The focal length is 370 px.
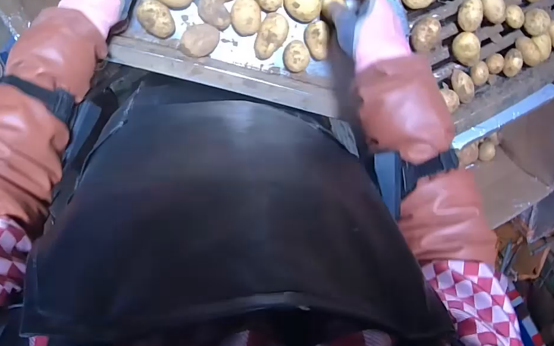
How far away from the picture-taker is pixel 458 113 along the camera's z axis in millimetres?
532

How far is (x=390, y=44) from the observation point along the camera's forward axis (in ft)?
1.235

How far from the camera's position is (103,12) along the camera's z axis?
1.150 ft

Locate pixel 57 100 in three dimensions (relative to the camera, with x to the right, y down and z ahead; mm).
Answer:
(-226, -70, 324)

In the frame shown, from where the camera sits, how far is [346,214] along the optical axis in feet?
0.746

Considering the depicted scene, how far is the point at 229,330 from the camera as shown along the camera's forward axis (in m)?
0.139

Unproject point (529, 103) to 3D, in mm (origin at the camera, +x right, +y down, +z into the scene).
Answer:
(462, -90, 533)

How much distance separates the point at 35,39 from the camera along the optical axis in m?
0.295

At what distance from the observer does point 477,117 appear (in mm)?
524

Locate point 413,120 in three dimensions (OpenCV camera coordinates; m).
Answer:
(0.138, -0.046, 0.347)

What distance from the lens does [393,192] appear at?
35.9cm

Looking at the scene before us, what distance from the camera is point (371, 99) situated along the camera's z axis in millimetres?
359
